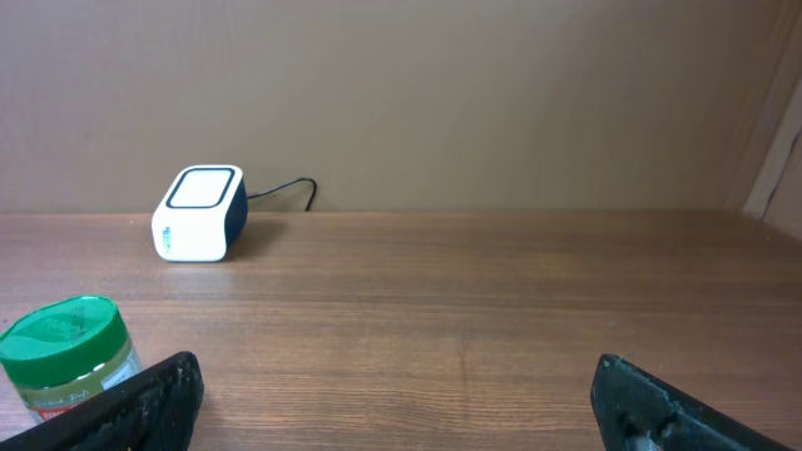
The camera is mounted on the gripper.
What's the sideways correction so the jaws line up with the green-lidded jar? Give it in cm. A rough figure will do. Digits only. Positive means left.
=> 21
